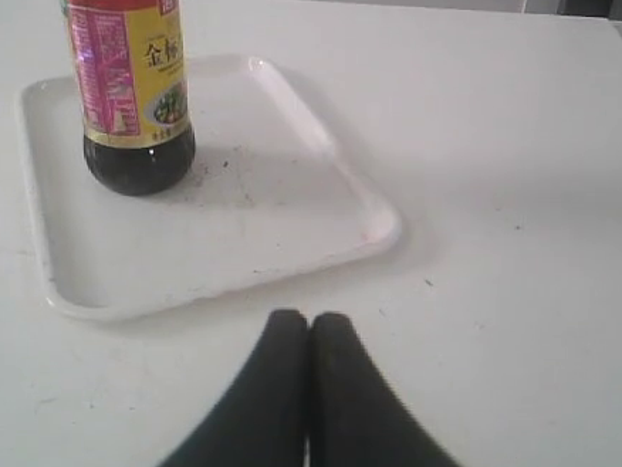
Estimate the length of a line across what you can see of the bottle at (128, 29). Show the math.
Actual size ~ 5.5 cm
Opposite edges: (69, 34), (179, 25)
Apparent size = sqrt((179 - 69)**2 + (34 - 25)**2) = 110 px
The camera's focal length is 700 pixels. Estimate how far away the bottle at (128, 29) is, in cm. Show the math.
Depth = focal length * actual size / apparent size = 700 * 5.5 / 110 = 35.0 cm
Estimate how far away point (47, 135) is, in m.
0.47
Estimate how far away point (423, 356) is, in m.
0.33
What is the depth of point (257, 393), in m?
0.09
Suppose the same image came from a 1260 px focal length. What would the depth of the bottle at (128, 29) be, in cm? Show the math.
Depth = focal length * actual size / apparent size = 1260 * 5.5 / 110 = 63.0 cm
